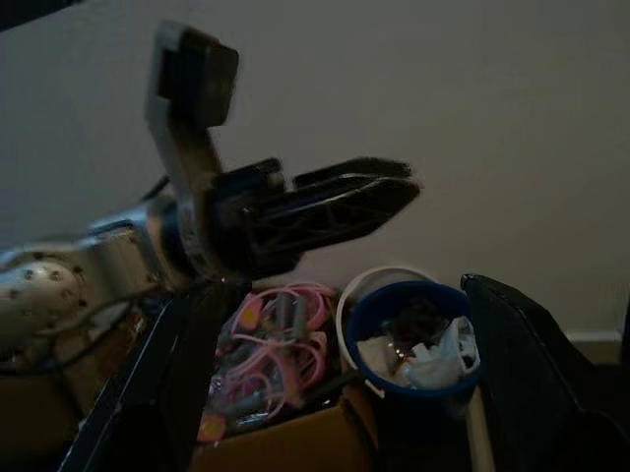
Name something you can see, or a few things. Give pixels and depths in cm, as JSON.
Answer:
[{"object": "rubbish bin", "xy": [412, 339], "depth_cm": 77.3}]

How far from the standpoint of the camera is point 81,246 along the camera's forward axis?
0.212 metres

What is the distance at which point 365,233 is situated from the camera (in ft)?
0.533

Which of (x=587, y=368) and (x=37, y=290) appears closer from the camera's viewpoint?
(x=587, y=368)

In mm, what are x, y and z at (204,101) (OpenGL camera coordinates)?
(-50, 59, -184)

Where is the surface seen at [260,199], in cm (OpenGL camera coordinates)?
(-2.3, 1.3, -17.5)

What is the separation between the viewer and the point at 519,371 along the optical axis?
80mm

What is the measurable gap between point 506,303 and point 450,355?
67.4 cm

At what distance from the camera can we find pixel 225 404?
0.686 meters

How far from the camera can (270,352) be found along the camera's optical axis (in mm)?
732

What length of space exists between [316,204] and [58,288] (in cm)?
14.9

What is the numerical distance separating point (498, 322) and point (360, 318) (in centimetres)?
71.3

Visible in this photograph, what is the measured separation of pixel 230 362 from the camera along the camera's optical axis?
2.459ft

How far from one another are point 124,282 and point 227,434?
51.5 cm

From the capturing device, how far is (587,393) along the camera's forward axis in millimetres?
65

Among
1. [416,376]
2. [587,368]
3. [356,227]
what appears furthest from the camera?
[416,376]

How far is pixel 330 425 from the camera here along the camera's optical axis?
2.026 ft

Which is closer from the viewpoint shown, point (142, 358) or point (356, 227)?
point (142, 358)
